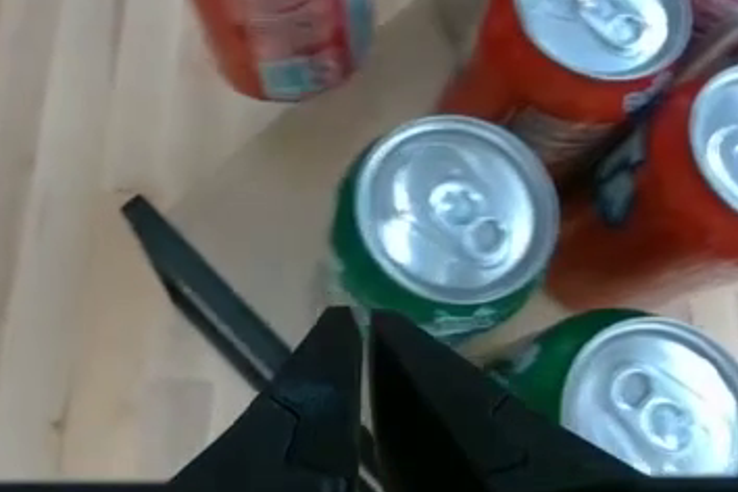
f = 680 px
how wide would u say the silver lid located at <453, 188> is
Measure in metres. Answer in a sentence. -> The silver lid located at <453, 188> is roughly 0.055m across.
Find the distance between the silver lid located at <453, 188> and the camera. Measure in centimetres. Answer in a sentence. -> The silver lid located at <453, 188> is at a depth of 18.2cm.
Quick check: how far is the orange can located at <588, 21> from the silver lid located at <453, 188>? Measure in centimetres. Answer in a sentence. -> The estimated distance from the silver lid located at <453, 188> to the orange can located at <588, 21> is 7.2cm.
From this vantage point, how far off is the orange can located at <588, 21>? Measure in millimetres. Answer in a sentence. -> The orange can located at <588, 21> sits 203mm from the camera.
